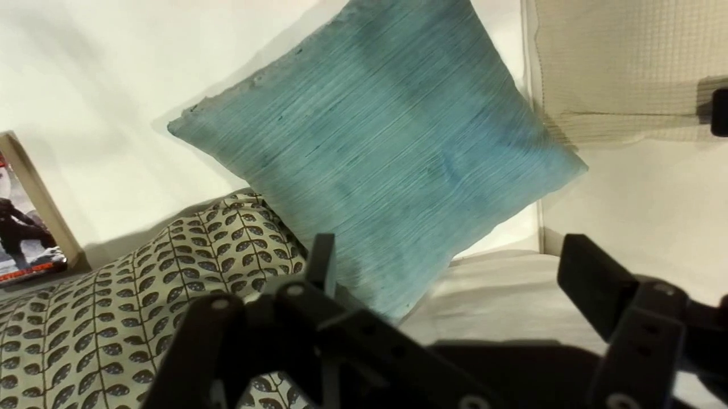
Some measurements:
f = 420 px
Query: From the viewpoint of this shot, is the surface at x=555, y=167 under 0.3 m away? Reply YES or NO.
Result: NO
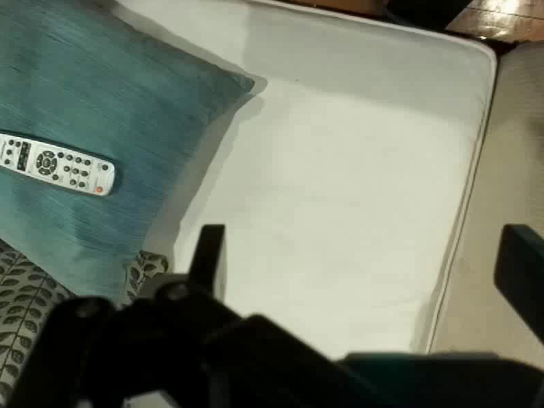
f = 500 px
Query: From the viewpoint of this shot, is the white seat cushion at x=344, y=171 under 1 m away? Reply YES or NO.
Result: YES
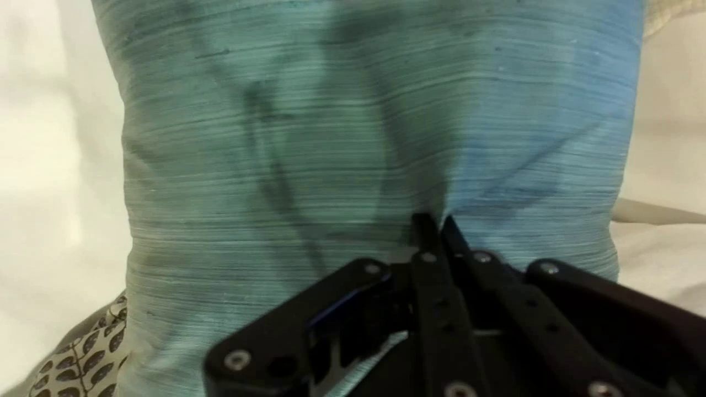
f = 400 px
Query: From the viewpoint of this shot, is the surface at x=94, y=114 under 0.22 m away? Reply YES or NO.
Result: NO
